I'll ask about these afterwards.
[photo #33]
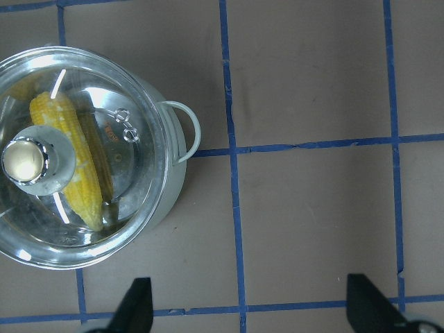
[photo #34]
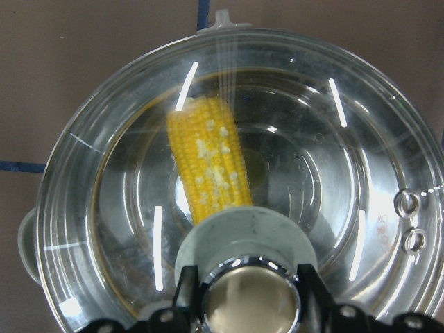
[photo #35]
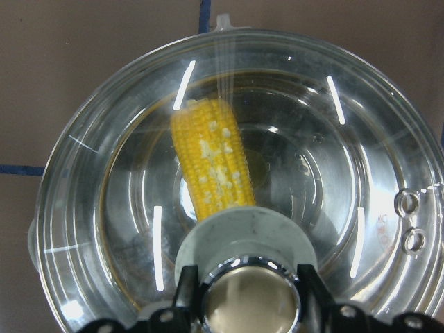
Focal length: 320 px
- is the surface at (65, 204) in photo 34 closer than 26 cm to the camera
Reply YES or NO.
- YES.
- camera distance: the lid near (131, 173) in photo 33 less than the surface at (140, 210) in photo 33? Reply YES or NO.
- NO.
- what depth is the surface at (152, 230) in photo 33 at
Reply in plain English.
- 48.3 cm.
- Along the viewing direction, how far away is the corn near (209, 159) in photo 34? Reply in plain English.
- It's about 22.9 cm away.
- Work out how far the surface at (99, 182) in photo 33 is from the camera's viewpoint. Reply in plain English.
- 42.5 cm or so.
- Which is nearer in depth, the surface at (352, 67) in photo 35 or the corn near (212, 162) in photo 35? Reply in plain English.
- The surface at (352, 67) in photo 35 sits closer.
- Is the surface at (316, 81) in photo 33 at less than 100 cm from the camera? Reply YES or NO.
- YES.
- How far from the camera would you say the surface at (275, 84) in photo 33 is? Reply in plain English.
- Roughly 47.2 cm.
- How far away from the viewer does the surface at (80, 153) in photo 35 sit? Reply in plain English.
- Close to 18.9 cm.
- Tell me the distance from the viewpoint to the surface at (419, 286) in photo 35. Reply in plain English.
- It's about 19.8 cm away.
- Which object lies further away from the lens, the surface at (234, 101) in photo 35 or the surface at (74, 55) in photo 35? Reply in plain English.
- The surface at (74, 55) in photo 35.
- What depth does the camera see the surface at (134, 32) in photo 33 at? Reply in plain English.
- It's about 47.5 cm away.
